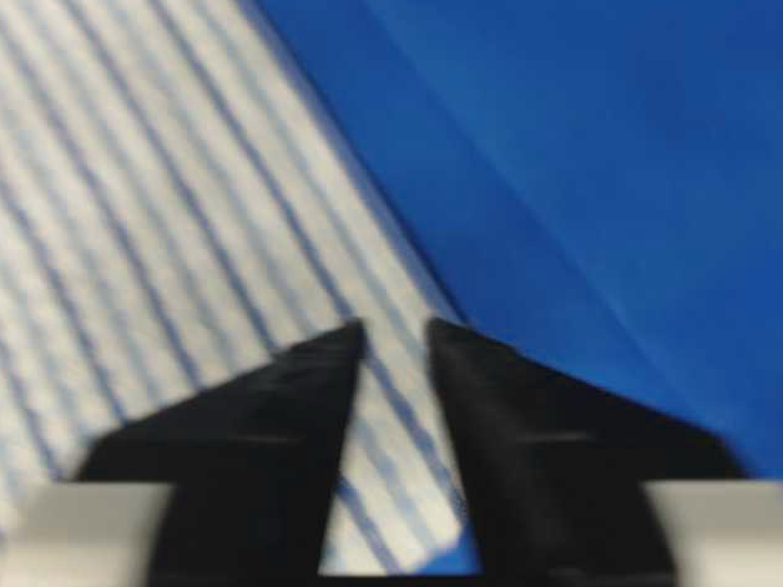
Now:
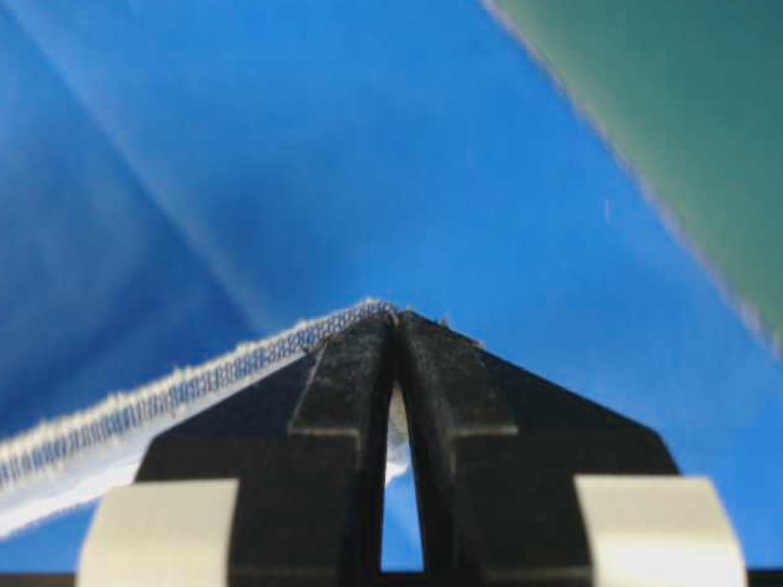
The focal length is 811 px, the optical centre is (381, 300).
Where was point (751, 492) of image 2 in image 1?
out of view
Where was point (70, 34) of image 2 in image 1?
out of view
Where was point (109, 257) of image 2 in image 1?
out of view
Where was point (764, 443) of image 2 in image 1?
out of view
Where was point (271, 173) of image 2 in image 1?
out of view
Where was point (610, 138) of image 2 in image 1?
out of view
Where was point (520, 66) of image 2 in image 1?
out of view
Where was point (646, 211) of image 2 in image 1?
out of view
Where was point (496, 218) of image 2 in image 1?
out of view
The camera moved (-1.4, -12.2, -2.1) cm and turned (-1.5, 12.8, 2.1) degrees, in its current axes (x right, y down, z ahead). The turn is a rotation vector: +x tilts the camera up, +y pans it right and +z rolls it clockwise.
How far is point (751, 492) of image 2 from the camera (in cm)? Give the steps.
Match in image 1: out of view, so can't triangulate
Depth: about 32.0 cm
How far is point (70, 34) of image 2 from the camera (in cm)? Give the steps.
Match in image 1: out of view, so can't triangulate
Depth: about 32.6 cm
